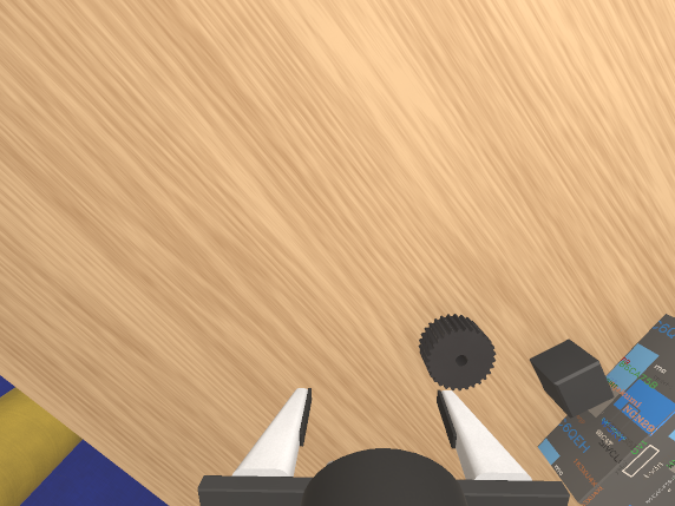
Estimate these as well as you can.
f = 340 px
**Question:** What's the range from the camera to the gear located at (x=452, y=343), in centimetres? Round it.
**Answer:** 22 cm

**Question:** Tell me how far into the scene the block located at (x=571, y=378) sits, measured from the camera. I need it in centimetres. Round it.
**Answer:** 21 cm

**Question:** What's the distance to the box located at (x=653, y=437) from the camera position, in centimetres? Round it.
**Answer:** 20 cm

